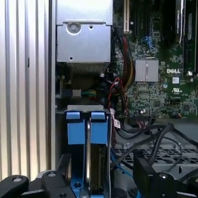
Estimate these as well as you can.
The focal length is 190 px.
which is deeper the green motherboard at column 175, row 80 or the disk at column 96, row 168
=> Farther: the green motherboard
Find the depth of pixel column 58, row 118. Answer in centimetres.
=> Close to 23.6cm.
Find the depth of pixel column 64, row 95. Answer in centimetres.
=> I'd say 24.7cm.
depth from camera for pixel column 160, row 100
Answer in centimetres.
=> Depth: 38.5cm.
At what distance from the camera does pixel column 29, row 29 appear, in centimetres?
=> It's 37.6cm away.
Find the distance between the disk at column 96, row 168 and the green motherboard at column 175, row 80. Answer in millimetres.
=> It comes to 242mm.
